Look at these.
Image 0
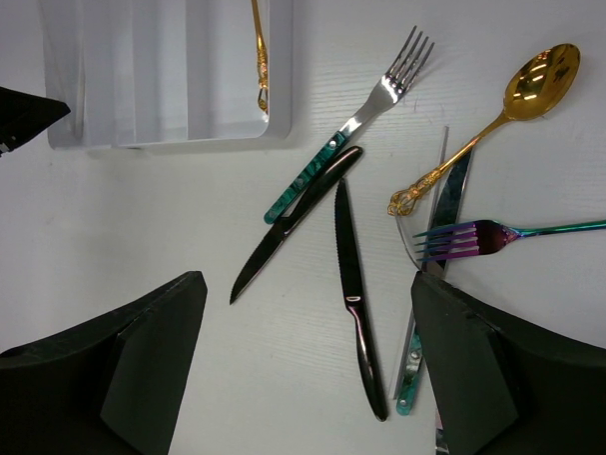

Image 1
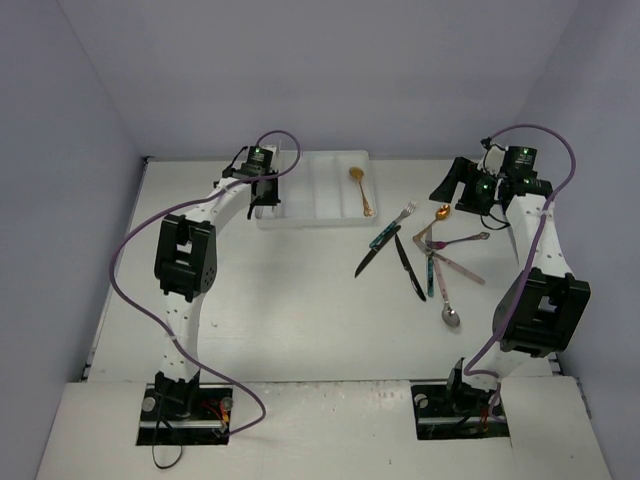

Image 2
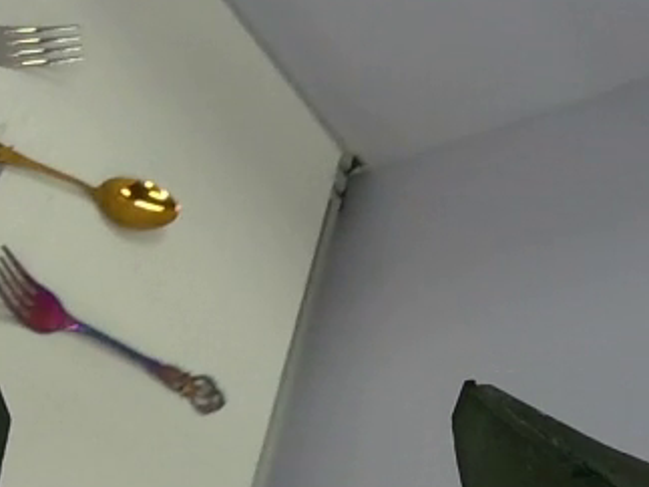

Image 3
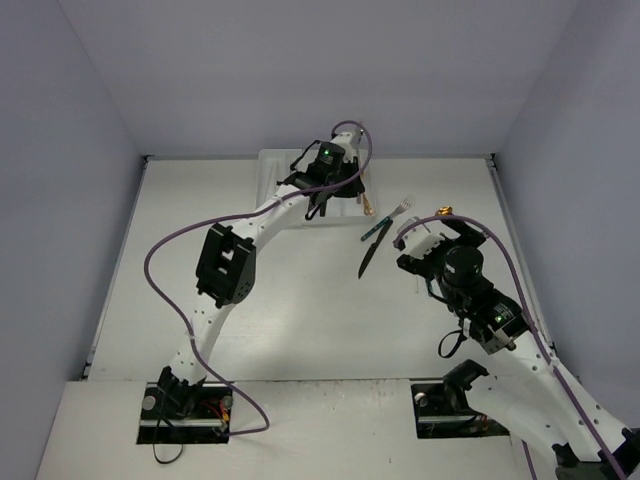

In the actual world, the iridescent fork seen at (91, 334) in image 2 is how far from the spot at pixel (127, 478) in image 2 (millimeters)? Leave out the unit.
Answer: 86
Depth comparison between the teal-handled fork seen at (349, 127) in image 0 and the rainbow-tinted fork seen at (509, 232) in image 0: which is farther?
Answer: teal-handled fork
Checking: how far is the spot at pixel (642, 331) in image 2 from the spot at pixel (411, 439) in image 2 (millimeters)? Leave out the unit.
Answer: 164
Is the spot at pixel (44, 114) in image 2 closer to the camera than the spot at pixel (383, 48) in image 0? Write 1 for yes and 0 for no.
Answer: 0
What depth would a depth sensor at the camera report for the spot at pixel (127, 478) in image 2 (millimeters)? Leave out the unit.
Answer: 445
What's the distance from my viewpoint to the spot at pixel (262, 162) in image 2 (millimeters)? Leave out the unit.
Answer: 631
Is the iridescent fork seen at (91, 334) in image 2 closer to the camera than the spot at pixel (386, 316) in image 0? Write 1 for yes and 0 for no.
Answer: 0
